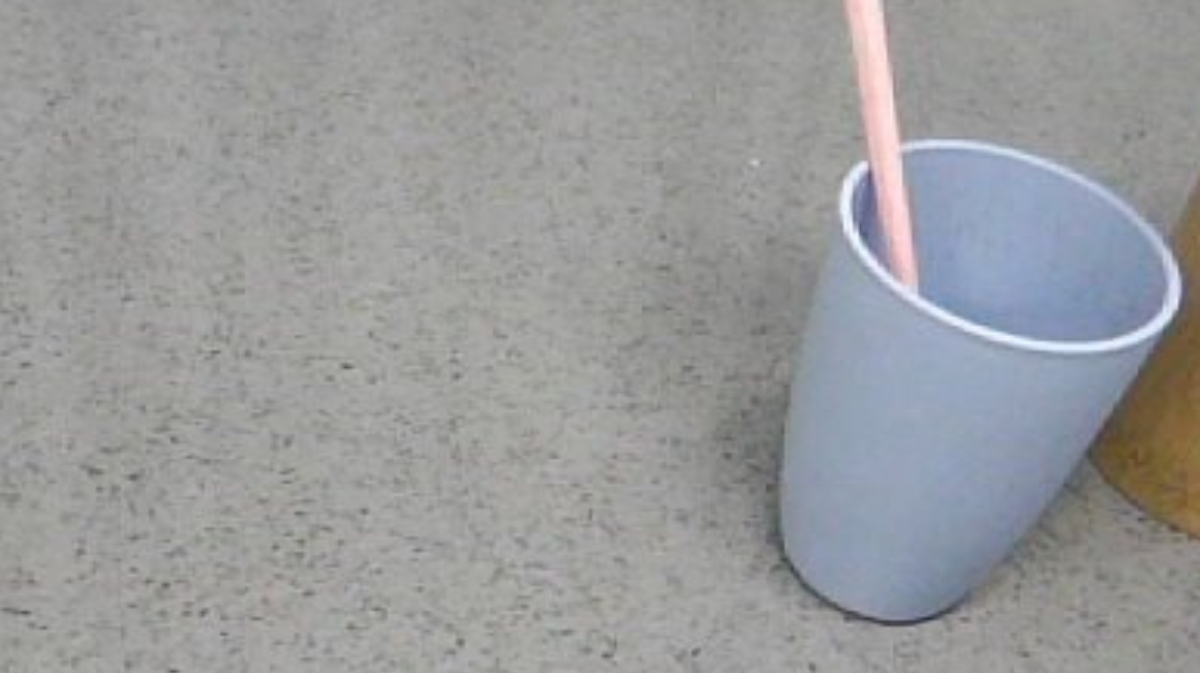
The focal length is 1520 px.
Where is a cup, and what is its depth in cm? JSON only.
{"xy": [950, 389], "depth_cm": 32.9}
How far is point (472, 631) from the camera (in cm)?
37.8
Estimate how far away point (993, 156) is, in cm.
36.6
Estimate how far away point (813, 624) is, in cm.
39.7
